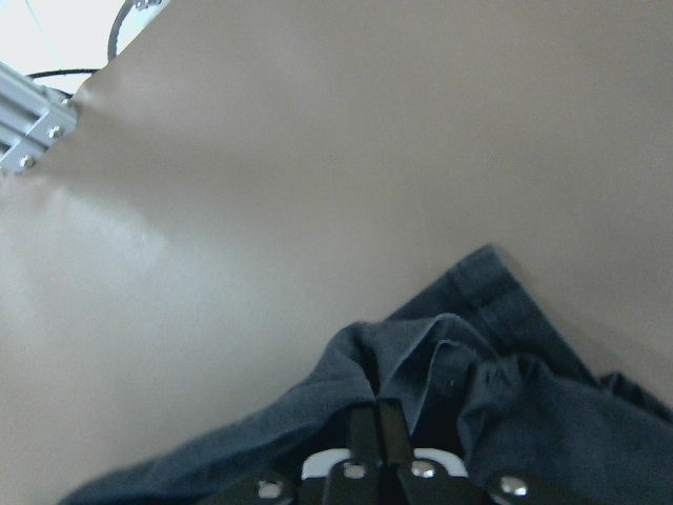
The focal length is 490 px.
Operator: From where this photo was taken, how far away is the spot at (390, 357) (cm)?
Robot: 19.3 centimeters
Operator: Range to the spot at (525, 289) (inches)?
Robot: 8.5 inches
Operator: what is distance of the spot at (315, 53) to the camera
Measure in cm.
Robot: 31.4 centimeters
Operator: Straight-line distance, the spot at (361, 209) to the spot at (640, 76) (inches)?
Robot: 6.1 inches
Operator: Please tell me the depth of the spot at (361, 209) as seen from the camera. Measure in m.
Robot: 0.271 meters
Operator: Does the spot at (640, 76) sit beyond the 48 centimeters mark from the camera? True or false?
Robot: false
